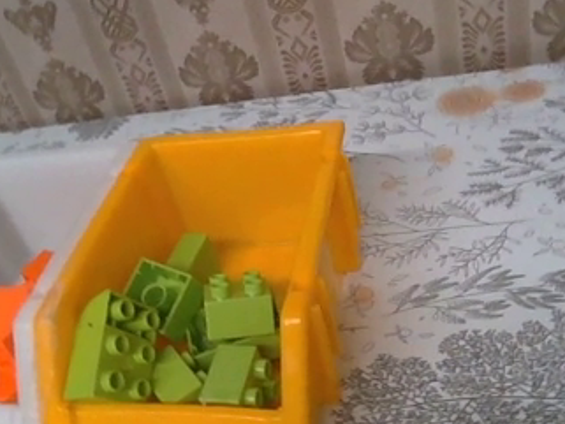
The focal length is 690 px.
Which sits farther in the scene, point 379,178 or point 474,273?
point 379,178

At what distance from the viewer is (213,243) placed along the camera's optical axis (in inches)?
16.66

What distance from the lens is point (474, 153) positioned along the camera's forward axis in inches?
17.50

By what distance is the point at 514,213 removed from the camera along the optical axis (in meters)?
0.392

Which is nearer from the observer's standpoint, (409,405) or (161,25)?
(409,405)

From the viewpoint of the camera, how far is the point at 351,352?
340 mm

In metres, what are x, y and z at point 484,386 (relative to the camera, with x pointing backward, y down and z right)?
(-0.307, 0.079, 0.092)

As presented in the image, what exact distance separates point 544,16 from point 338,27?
5.98 inches

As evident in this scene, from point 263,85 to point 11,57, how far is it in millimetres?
220

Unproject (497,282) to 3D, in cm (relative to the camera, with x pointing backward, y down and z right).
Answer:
(-35.5, 3.7, 11.2)

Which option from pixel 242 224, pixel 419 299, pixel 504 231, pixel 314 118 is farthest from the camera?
pixel 314 118

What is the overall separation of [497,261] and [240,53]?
291 mm

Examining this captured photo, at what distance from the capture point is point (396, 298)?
363 mm

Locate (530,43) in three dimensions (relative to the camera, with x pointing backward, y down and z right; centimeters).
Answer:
(-52.0, -12.7, 18.7)

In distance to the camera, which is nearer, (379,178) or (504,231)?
(504,231)

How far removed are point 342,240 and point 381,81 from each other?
0.798 feet

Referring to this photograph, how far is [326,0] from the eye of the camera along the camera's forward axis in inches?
20.67

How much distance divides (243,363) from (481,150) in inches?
9.01

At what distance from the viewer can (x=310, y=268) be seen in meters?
0.281

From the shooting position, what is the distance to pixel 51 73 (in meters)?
0.603

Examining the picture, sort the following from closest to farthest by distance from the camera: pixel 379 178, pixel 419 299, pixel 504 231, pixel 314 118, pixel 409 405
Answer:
1. pixel 409 405
2. pixel 419 299
3. pixel 504 231
4. pixel 379 178
5. pixel 314 118

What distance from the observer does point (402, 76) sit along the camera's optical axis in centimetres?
55.4

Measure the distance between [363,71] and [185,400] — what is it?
338mm
